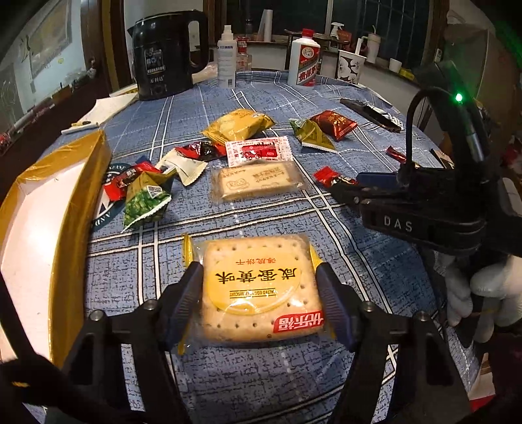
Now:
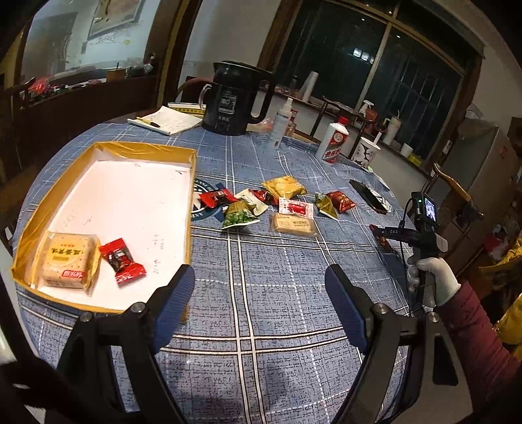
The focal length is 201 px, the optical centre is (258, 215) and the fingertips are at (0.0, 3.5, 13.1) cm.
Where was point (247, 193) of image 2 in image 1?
[171, 155]
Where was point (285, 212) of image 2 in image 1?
[238, 163]
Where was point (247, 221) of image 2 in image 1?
[154, 205]
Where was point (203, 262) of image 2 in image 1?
[103, 301]
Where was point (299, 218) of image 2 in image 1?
[266, 165]
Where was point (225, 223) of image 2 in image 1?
[125, 220]
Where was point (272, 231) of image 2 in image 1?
[216, 203]
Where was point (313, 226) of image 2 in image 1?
[292, 172]
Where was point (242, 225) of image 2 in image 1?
[149, 215]
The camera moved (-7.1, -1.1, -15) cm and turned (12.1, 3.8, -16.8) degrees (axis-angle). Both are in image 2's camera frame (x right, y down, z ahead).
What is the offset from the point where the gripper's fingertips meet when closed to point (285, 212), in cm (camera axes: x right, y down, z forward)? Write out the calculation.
Same point in image 1: (238, 163)
Lens distortion: small
Corrected for the turn = (238, 163) rotated by (-12.1, -3.8, 16.8) degrees = (235, 200)
Parallax in x = 235 - 285 = -50 px
Pixels from centre = 235 - 258 = -23 px
Depth = (focal length * move right - pixels from centre * move ahead) / parallax = (201 * (-7.1) - (-23) * (-15)) / (-50) = (-1427.1 - 345) / (-50) = -1772.1 / (-50) = 35.4 cm
Right of the camera = (x - centre x) * depth / focal length = (285 - 258) * 35.4 / 201 = 4.8 cm
Down from the camera = (y - centre y) * depth / focal length = (212 - 215) * 35.4 / 201 = -0.5 cm
Offset = (right, down, depth) - fingertips = (4.8, -0.5, 35.4) - (0.0, 3.5, 13.1) = (4.8, -4.0, 22.3) cm
Between the fingers? no
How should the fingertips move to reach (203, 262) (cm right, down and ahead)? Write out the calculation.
Same point in image 1: (103, 301)
Lens distortion: too large to triangulate
Depth by eye ~ 23.6 cm
Right of the camera ~ -6.8 cm
Down from the camera ~ 5.9 cm
Offset = (right, down, depth) - fingertips = (-6.8, 5.9, 23.6) - (0.0, 3.5, 13.1) = (-6.8, 2.4, 10.5) cm
Between the fingers? no
